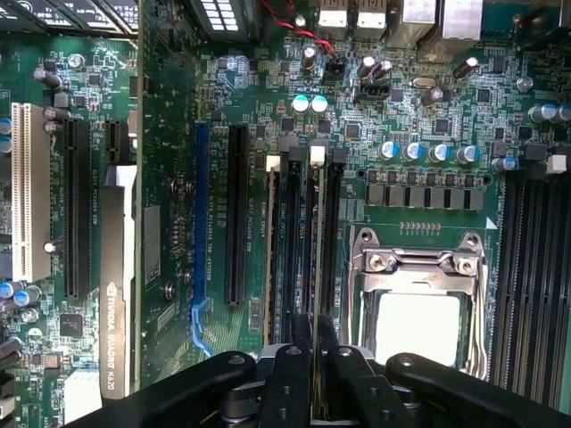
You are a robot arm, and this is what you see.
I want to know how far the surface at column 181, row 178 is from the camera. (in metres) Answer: 0.148 m
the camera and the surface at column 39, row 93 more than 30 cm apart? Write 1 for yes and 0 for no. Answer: 0
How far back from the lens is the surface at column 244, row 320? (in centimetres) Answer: 18.7 cm
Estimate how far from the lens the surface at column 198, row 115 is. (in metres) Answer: 0.178 m
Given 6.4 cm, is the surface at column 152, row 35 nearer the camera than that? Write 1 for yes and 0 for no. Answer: 0
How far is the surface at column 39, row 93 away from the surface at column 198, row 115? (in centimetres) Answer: 8.1 cm
